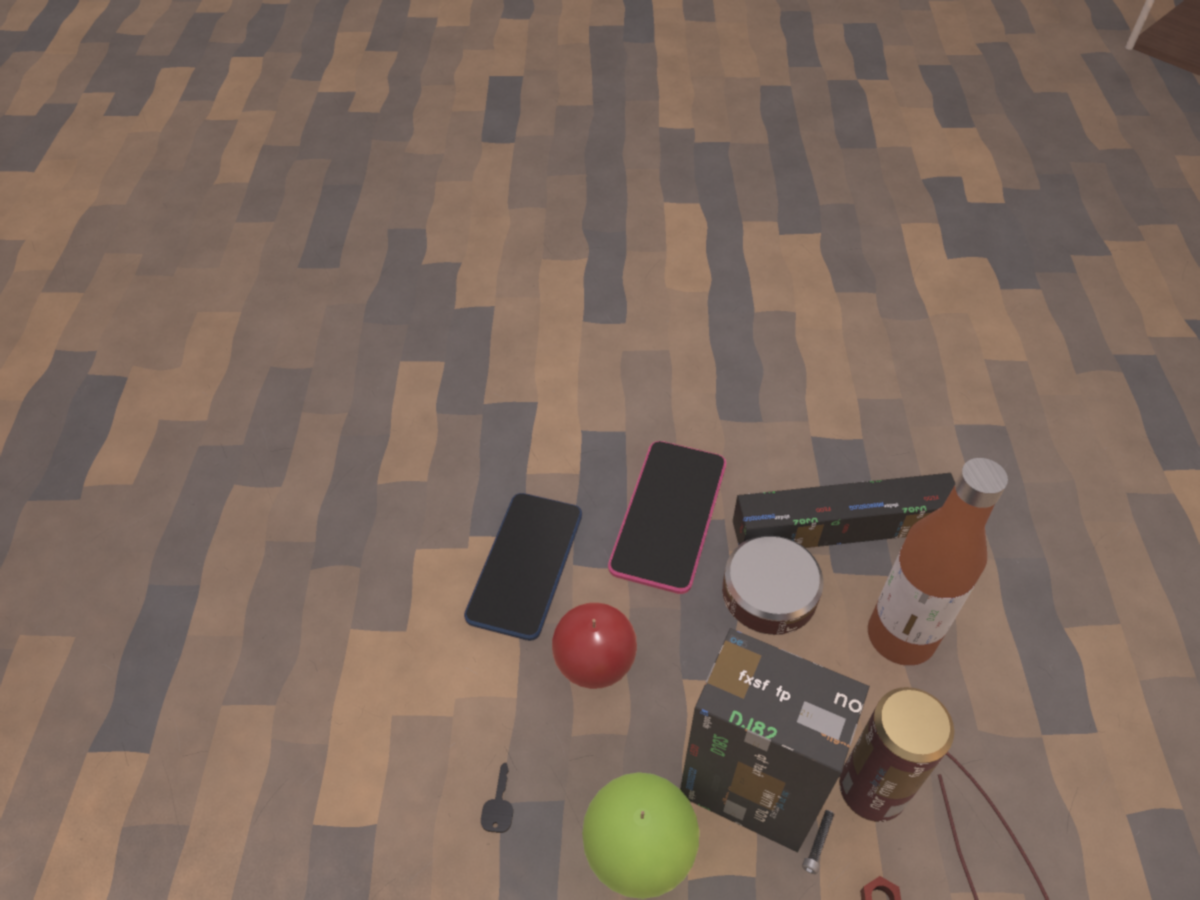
[request] The box at [841, 510] vs point [470, 327]: is the first one nearer the camera? Return a boolean.
[reply] true
[request] What's the range from the camera to the can at [772, 585] in inches? A rough figure will do. Number only.
[reply] 32
[request] Report the depth value at point [657, 761]. In inches, please. A rough figure will do. Number only.
[reply] 30
